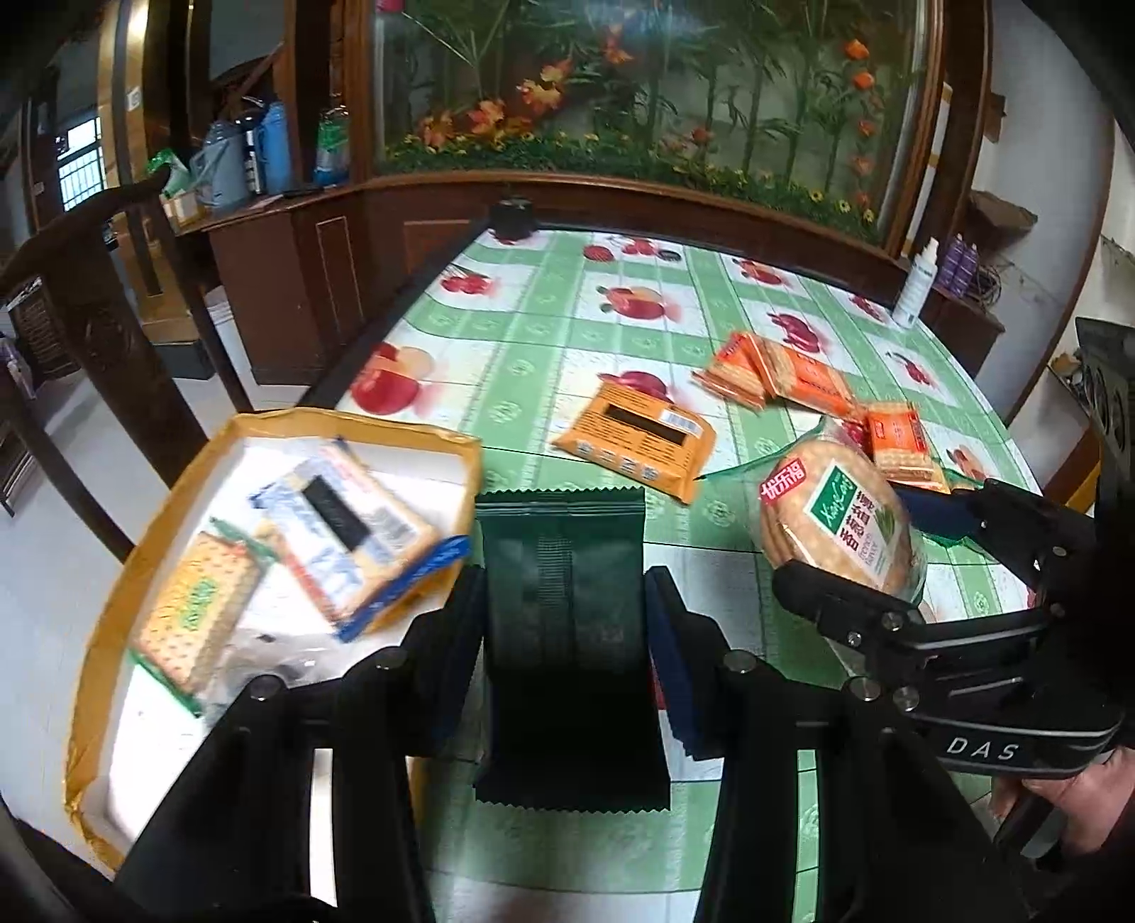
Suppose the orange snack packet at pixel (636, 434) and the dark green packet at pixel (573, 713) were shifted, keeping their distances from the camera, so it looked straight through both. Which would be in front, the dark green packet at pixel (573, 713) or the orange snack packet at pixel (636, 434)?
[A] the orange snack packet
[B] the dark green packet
B
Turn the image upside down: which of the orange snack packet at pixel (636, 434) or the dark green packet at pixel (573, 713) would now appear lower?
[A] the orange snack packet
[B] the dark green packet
A
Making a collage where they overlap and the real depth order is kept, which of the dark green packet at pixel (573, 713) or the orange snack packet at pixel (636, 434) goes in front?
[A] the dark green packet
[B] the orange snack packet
A
